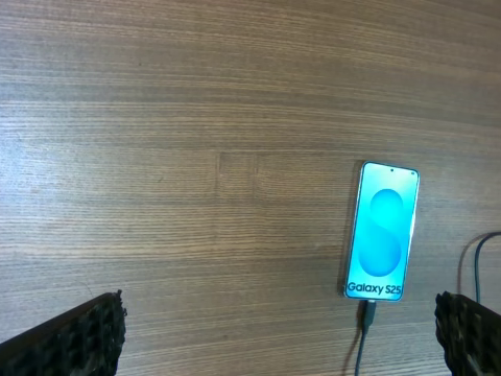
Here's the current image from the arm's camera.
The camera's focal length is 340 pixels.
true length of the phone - 14.4 centimetres
